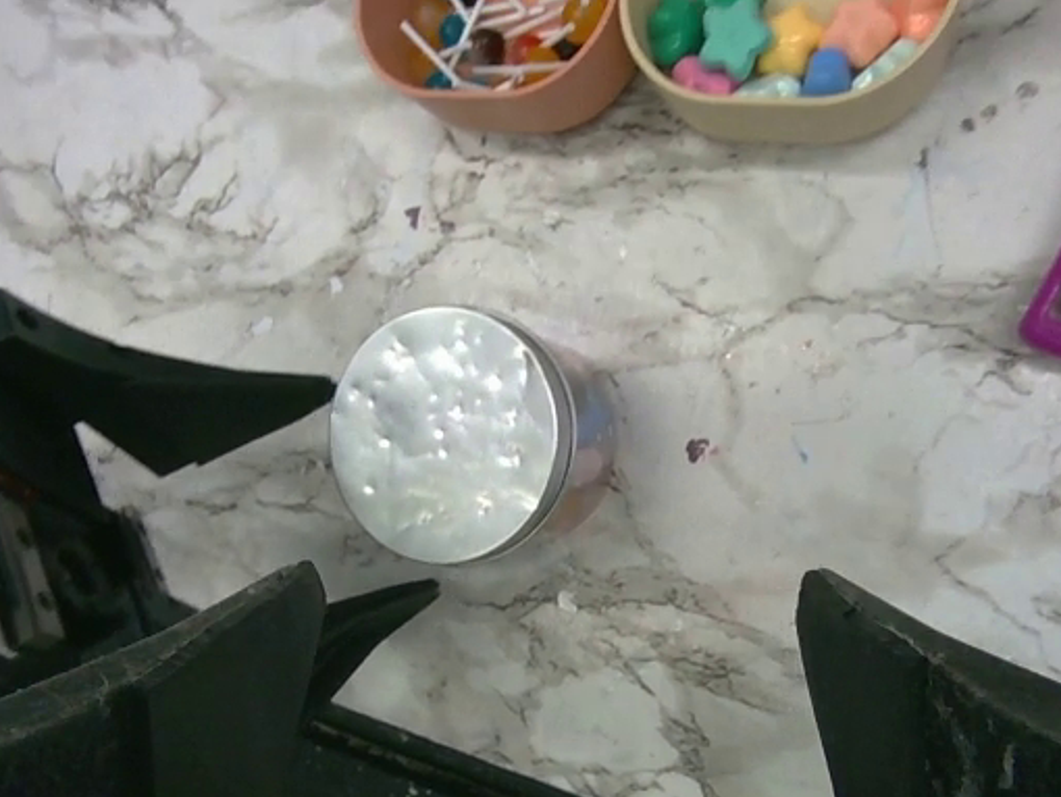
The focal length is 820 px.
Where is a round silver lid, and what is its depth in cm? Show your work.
Location: (448, 413)
Edge pixels: (451, 309), (451, 562)
Apparent size = 562 - 309 = 253 px
Physical size: about 7.9 cm
Depth = focal length * physical size / apparent size = 820 * 7.9 / 253 = 25.6 cm
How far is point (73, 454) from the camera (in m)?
0.256
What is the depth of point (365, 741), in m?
0.349
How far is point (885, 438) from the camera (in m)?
0.274
